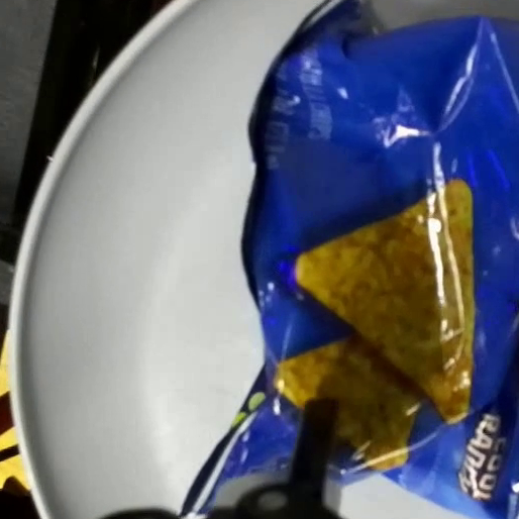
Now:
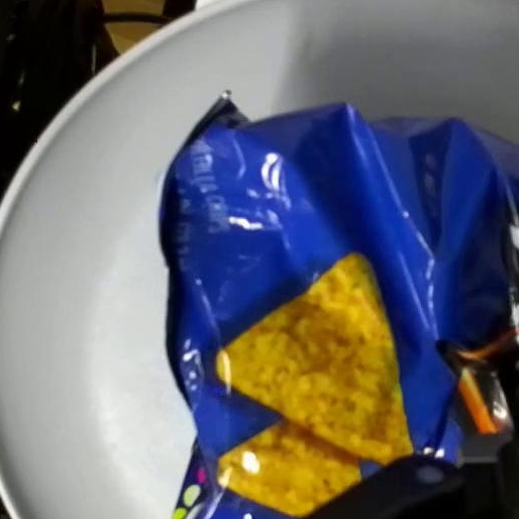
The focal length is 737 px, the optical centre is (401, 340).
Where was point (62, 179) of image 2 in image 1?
[119, 145]
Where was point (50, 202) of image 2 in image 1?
[106, 173]
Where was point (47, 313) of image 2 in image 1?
[101, 305]
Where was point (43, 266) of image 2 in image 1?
[97, 249]
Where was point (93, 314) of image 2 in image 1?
[152, 308]
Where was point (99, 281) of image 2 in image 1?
[160, 269]
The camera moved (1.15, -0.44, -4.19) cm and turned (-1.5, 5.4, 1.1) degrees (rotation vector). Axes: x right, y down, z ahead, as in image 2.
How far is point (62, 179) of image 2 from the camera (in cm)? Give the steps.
Match in image 1: (119, 145)
Lens distortion: small
Without the rotation = (119, 145) rotated by (1.5, -5.4, -1.1) degrees = (30, 122)
Parallax in y = 122 - 179 = -57 px
Pixels from centre = 122 - 340 = -218 px
Depth = (focal length * move down - pixels from centre * move ahead) / parallax = (737 * (-0.44) - (-218) * (-4.19)) / (-57) = (-324.28 - 913.42) / (-57) = -1237.7 / (-57) = 21.7 cm
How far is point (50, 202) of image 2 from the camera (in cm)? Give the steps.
Match in image 1: (106, 173)
Lens distortion: small
Without the rotation = (106, 173) rotated by (1.5, -5.4, -1.1) degrees = (16, 151)
Parallax in y = 151 - 202 = -51 px
Pixels from centre = 151 - 340 = -189 px
Depth = (focal length * move down - pixels from centre * move ahead) / parallax = (737 * (-0.44) - (-189) * (-4.19)) / (-51) = (-324.28 - 791.91) / (-51) = -1116.19 / (-51) = 21.9 cm
